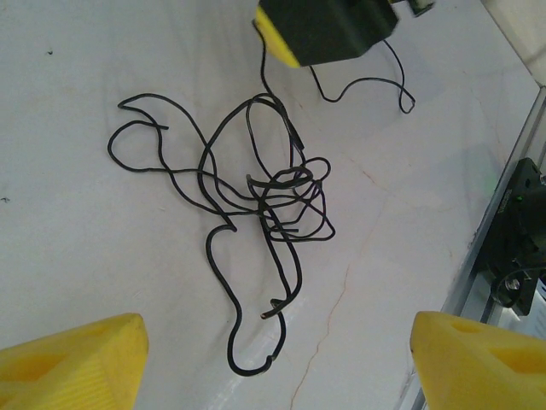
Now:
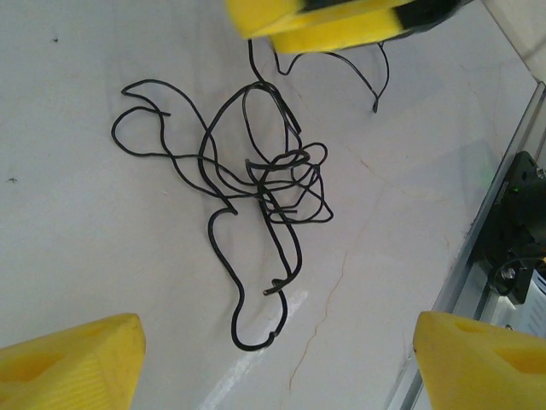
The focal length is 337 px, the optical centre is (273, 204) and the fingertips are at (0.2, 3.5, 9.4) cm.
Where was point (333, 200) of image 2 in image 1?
[335, 213]
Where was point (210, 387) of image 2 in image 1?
out of view
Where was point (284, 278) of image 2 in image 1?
[283, 299]
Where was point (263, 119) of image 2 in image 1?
[265, 131]
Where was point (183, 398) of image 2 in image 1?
out of view
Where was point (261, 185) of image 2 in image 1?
[262, 201]
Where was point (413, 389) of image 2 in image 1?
[417, 405]
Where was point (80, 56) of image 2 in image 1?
[75, 69]
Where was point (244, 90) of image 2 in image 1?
[246, 104]
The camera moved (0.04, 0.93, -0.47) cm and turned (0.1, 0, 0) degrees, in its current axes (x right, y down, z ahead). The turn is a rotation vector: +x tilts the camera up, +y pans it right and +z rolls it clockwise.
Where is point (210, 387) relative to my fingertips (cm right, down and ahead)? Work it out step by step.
Match in image 1: out of view, so can't triangulate
Depth by eye ≈ 16.7 cm
Right of the camera ≈ -3.2 cm
Down from the camera ≈ 9.2 cm
Offset = (right, down, depth) - fingertips = (-3.2, 9.2, 16.7) - (0.2, 3.5, 9.4) = (-3.4, 5.7, 7.3) cm
Is that point where the fingertips would close? no
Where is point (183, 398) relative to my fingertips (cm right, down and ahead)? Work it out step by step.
Match in image 1: out of view, so can't triangulate
Depth by eye ≈ 16.0 cm
Right of the camera = (x - centre x) * depth / focal length = (183 - 273) * 16.0 / 337 = -4.3 cm
Down from the camera = (y - centre y) * depth / focal length = (398 - 204) * 16.0 / 337 = 9.2 cm
Offset = (right, down, depth) - fingertips = (-4.3, 9.2, 16.0) - (0.2, 3.5, 9.4) = (-4.5, 5.7, 6.6) cm
Is that point where the fingertips would close? no
